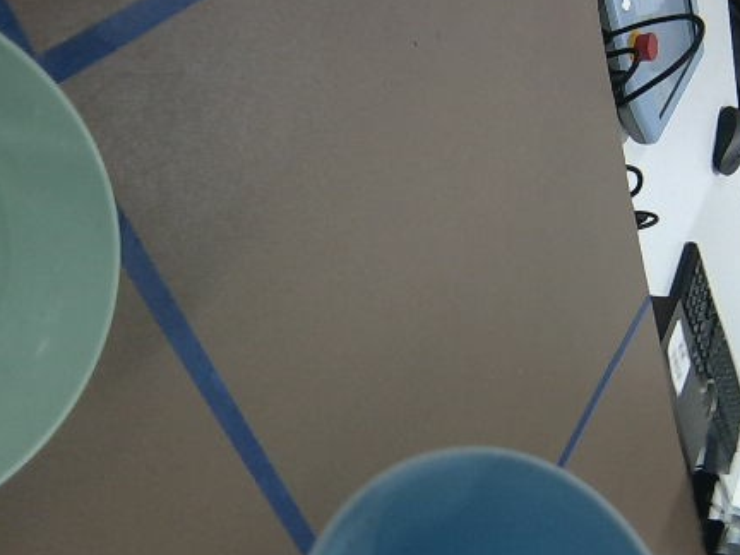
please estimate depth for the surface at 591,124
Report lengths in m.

0.528 m.

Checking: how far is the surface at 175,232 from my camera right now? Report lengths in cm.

29.6 cm.

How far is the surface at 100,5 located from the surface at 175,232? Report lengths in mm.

83 mm.

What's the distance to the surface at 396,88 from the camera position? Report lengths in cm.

38.8 cm.

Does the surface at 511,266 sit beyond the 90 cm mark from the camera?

No.

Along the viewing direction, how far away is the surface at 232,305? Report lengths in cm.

31.4 cm.

